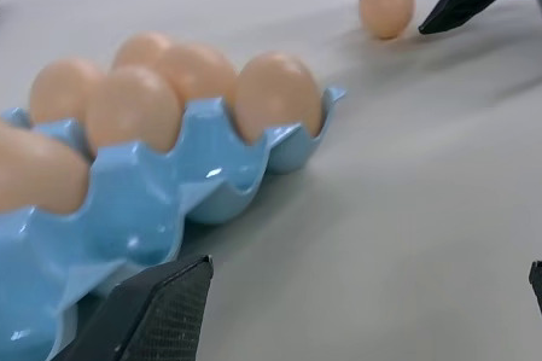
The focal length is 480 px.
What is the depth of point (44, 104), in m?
0.21
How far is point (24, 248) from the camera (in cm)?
13.7
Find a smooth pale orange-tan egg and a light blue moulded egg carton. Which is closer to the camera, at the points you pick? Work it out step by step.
Smooth pale orange-tan egg: pixel (134, 106), depth ≈ 18.8 cm
Light blue moulded egg carton: pixel (34, 261), depth ≈ 13.9 cm
Compare the depths: 13.9 < 18.8
Answer: light blue moulded egg carton
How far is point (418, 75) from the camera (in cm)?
28.9
